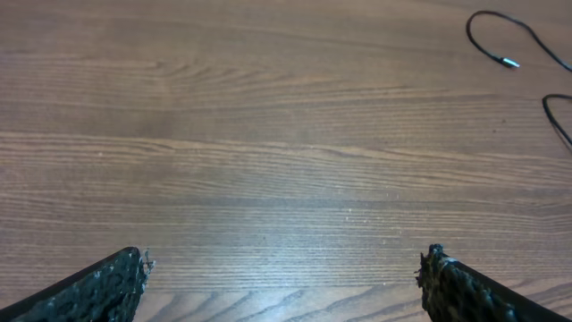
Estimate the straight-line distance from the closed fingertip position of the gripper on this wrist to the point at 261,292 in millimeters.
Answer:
190

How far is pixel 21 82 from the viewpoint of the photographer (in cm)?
33.3

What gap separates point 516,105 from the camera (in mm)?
471

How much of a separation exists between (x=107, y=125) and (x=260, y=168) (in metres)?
0.178

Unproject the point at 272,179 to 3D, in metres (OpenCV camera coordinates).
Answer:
(-0.017, 0.020, 0.324)

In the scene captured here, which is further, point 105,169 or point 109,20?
point 109,20

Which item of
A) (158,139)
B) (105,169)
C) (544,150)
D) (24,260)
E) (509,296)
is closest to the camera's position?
(509,296)

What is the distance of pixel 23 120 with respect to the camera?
30.9cm

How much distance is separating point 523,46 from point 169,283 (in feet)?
2.404

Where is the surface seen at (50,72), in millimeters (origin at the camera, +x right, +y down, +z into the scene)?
(-286, -107, 347)

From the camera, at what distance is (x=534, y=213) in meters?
0.364

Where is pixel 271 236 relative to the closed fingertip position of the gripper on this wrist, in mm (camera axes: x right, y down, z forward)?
(-15, 42, 196)

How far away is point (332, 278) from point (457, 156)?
24.6 centimetres

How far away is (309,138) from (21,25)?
405mm

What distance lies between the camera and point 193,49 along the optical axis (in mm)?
408

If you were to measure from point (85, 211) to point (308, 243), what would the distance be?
0.218 metres

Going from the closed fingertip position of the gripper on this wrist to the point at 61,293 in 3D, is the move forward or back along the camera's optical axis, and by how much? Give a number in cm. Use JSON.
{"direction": "back", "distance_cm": 3.2}

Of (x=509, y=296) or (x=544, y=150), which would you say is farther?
(x=544, y=150)

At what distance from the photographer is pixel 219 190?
307mm

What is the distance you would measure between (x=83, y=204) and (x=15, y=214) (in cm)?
5.4

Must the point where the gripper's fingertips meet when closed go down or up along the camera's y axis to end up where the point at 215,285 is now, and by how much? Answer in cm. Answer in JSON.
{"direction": "down", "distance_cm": 7.8}

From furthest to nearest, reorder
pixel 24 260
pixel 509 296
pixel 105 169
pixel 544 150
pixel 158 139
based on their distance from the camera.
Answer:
1. pixel 544 150
2. pixel 158 139
3. pixel 105 169
4. pixel 24 260
5. pixel 509 296

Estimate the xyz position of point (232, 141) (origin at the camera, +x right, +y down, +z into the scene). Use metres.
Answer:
(-0.063, -0.023, 0.340)

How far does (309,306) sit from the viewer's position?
0.869 ft

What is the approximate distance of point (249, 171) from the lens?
32.5 centimetres

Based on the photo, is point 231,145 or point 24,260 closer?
point 24,260

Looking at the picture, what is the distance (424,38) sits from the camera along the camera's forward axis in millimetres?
524
